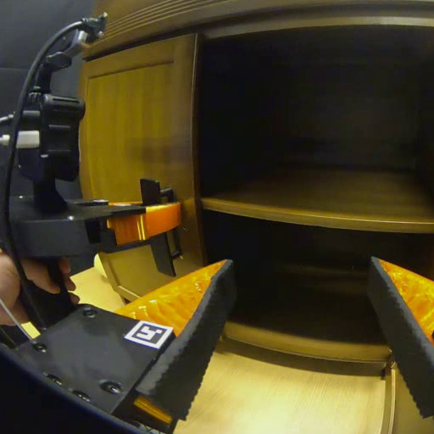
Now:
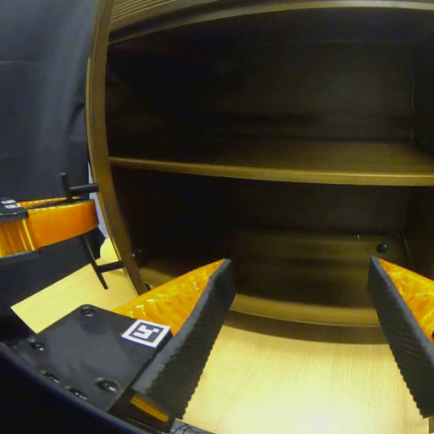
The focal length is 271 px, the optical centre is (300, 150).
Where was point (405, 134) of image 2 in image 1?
[407, 162]
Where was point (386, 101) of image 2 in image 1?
[389, 126]
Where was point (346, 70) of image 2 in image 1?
[347, 93]
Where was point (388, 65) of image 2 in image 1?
[392, 88]
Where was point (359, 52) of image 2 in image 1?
[363, 74]
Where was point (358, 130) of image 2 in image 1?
[356, 156]
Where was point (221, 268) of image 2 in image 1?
on the gripper
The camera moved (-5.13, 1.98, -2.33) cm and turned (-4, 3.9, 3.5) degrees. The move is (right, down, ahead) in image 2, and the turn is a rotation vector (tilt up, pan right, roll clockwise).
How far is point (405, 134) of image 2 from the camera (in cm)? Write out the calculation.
Same point in image 1: (407, 162)
Lens distortion: too large to triangulate
Estimated depth ≈ 59.9 cm
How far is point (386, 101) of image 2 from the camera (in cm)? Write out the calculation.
Same point in image 1: (389, 126)
Lens distortion: too large to triangulate
Estimated depth ≈ 59.3 cm
